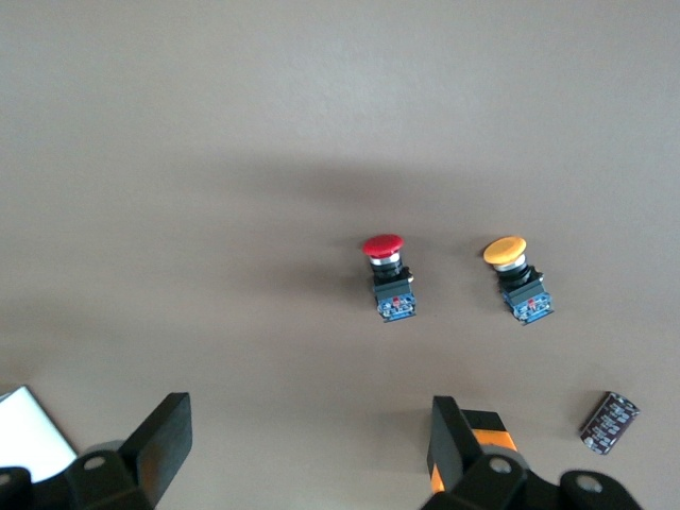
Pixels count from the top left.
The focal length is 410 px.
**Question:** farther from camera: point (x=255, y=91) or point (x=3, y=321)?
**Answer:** point (x=3, y=321)

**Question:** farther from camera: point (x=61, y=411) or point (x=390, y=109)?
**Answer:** point (x=61, y=411)

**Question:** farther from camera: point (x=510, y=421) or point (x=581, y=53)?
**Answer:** point (x=510, y=421)

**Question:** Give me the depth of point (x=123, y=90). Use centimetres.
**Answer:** 36.8

